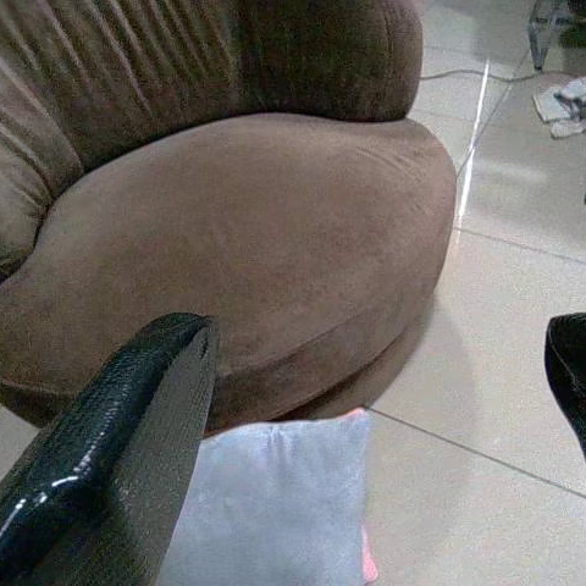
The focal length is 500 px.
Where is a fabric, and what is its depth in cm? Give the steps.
Pixel: (294, 228)
Endpoints: (23, 263), (435, 281)
Apparent size = √((435 − 23)² + (281 − 263)²) = 412 px
Physical size ≈ 55.9 cm
Depth = focal length × physical size / apparent size = 500 × 55.9 / 412 = 67.8 cm
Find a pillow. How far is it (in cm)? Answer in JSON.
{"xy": [274, 509], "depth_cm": 47.6}
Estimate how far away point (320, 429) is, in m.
0.510
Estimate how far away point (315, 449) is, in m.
0.499
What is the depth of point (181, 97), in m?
0.841
